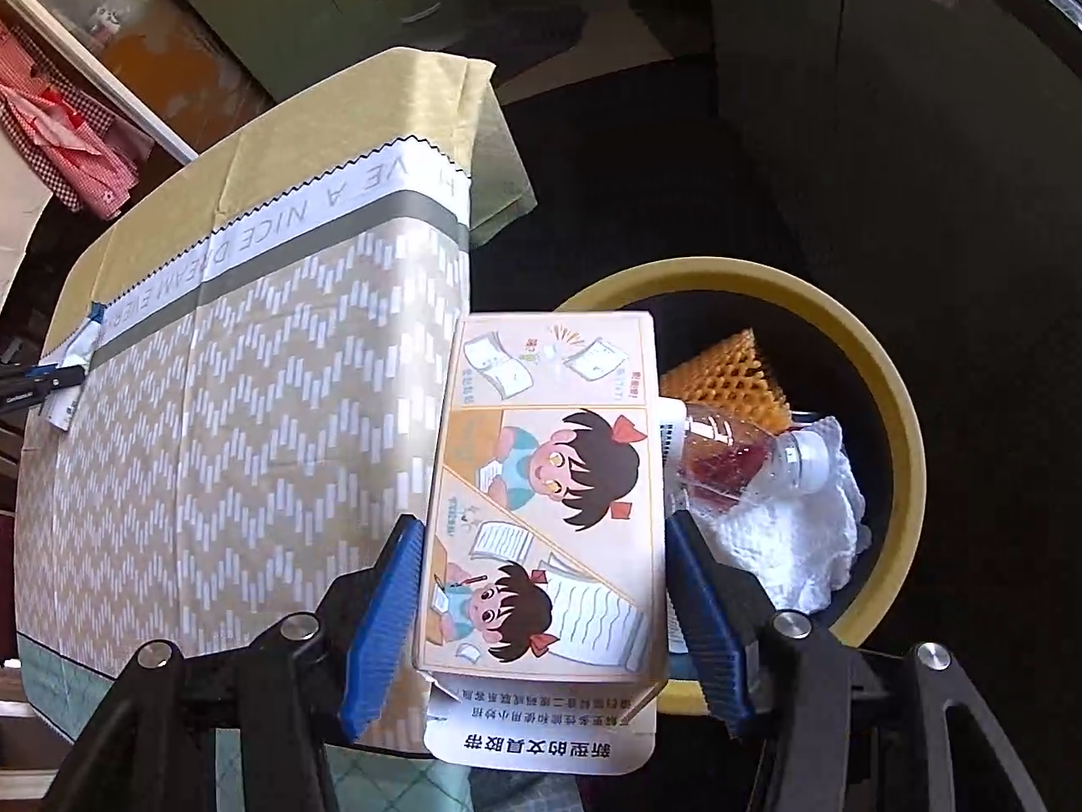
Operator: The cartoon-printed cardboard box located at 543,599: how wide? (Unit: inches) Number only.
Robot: 2.1
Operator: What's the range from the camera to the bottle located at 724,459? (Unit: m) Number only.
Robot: 0.219
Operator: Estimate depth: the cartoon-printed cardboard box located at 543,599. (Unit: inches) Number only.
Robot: 4.2
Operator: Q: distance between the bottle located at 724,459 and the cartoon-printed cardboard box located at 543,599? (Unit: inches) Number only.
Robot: 5.5
